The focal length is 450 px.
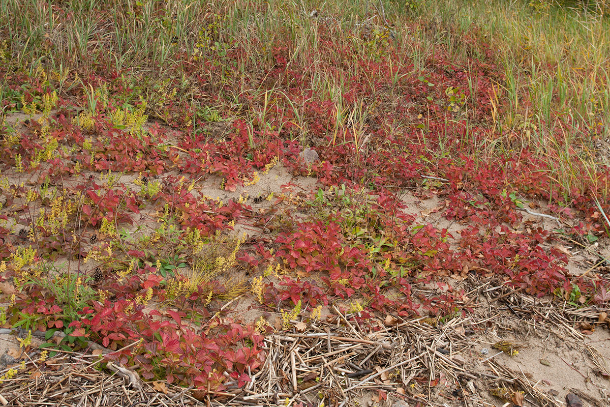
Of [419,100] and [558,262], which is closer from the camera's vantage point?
[558,262]

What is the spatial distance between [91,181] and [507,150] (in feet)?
14.9

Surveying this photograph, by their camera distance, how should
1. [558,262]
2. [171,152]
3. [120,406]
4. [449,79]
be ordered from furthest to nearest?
[449,79] > [171,152] > [558,262] > [120,406]

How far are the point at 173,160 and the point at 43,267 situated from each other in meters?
1.89

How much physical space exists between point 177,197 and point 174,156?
0.76 m

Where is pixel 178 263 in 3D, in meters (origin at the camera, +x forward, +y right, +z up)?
(3.26, -0.93, -0.44)

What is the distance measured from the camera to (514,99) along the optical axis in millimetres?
5934

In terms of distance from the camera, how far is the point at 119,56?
5680 mm

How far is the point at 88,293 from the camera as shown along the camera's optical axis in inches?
104

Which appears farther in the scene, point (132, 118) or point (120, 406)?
point (132, 118)

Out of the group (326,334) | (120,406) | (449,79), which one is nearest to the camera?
(120,406)

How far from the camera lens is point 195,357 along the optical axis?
251cm

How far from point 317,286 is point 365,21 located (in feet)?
17.2

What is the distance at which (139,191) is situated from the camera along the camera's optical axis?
13.0ft

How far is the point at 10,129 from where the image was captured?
423 centimetres

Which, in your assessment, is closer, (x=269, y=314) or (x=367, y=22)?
(x=269, y=314)

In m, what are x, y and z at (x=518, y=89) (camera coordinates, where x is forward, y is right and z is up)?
(6.32, 3.03, 1.62)

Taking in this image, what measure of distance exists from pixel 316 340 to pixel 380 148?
276 cm

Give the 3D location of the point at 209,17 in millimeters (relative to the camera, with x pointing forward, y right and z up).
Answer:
(6352, -1360, 2657)

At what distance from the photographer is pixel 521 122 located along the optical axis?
5.51 meters

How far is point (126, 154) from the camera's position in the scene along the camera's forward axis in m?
4.28

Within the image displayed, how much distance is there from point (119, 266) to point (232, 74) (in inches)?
135

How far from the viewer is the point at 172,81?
5539 mm
